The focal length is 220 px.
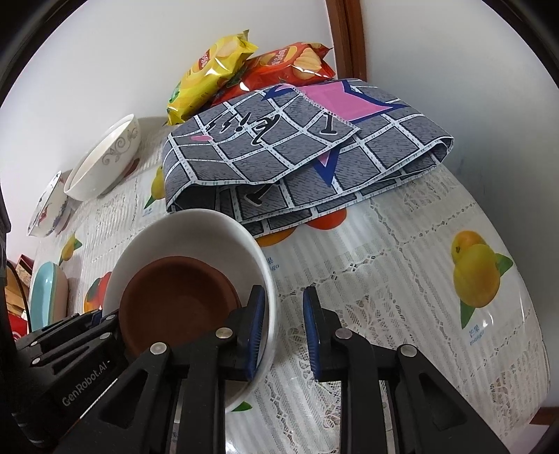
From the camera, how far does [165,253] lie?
13.1 centimetres

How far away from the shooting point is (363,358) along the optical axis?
0.061m

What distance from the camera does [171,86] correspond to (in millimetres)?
309

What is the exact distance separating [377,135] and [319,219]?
0.092 metres

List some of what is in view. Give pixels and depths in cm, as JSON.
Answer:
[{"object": "saucers", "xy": [175, 297], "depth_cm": 11.4}]

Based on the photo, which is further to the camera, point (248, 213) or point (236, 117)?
point (236, 117)

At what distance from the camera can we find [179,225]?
125mm

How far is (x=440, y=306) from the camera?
116 mm

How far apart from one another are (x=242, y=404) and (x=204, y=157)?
188 mm

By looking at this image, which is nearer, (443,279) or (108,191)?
(443,279)

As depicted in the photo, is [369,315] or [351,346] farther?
[369,315]

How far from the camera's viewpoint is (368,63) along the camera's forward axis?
324 millimetres

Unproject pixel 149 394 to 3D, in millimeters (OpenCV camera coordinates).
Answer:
(-40, 47, 42)

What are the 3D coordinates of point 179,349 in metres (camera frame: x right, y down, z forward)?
(-0.041, 0.043, 0.068)

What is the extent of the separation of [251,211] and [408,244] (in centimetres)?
12.0

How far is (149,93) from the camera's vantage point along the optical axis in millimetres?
298

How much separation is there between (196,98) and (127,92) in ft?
0.658

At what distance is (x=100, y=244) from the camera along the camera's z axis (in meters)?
0.217
